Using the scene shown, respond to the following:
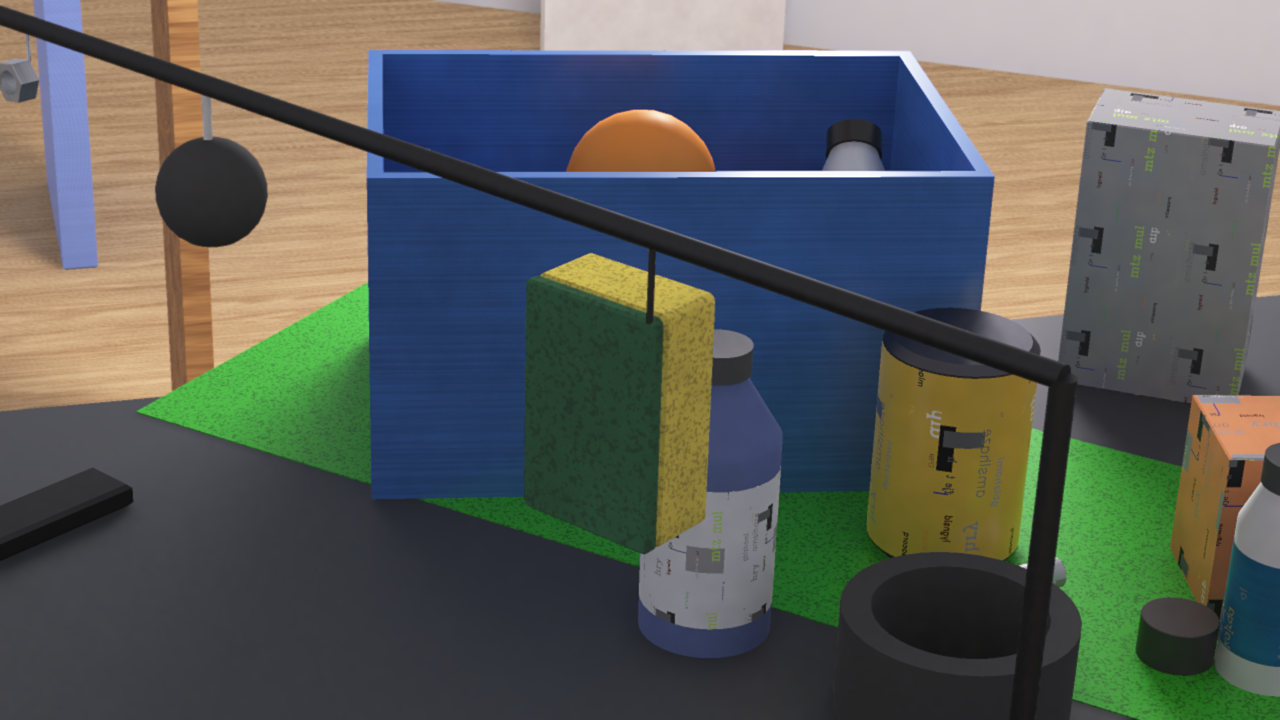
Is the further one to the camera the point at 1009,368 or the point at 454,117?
the point at 454,117

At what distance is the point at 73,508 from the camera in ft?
3.682

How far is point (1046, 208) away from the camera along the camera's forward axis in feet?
12.404

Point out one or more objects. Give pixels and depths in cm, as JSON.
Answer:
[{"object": "sponge", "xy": [617, 401], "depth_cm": 79.2}, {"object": "nut", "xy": [18, 80], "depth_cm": 94.9}]

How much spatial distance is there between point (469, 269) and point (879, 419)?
0.208 metres

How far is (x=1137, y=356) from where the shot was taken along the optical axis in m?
1.297

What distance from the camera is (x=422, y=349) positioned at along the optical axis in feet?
3.715

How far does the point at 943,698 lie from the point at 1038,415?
35.8cm

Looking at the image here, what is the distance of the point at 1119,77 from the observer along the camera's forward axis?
4.380m

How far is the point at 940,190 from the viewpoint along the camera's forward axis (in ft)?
3.689

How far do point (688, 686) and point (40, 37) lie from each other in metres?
0.386

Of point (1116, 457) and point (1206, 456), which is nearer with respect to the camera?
point (1206, 456)

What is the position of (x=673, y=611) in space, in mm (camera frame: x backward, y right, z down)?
(-1034, 15, 111)

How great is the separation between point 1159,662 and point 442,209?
1.276ft

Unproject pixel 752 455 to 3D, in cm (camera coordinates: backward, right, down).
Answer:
(-100.4, 4.8, 4.1)

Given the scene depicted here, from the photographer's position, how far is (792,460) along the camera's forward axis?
1.178 meters

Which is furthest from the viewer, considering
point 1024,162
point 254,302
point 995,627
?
point 1024,162

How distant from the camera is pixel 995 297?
3.437m
